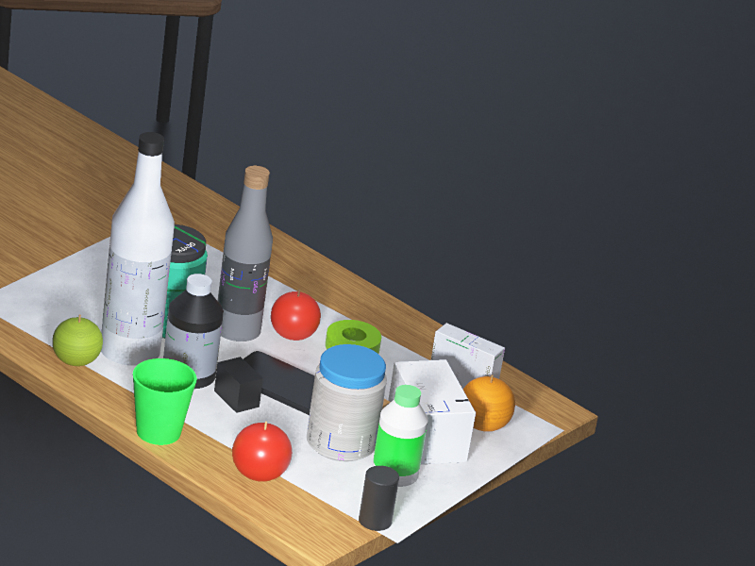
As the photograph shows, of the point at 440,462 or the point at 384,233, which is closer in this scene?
the point at 440,462

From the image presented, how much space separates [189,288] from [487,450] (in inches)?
16.29

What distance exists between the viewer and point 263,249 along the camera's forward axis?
130.77 inches

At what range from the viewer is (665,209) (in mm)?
5525

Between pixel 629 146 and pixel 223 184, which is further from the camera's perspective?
pixel 629 146

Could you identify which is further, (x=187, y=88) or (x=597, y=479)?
(x=187, y=88)

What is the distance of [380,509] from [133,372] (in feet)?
1.123

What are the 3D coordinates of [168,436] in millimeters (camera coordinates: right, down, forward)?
(-248, 182, 3157)

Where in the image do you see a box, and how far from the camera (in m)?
[439,408], 3.174 m

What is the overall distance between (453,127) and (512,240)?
475 mm

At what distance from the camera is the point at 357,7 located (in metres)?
6.183

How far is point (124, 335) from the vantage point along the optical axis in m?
3.279

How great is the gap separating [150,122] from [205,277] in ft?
7.723

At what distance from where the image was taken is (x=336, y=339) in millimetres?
3382

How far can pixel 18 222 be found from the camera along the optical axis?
356.7 centimetres

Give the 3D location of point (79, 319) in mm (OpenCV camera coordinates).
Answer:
(-365, 45, 3260)

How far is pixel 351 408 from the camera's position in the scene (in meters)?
3.137

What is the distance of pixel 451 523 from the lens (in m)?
4.464
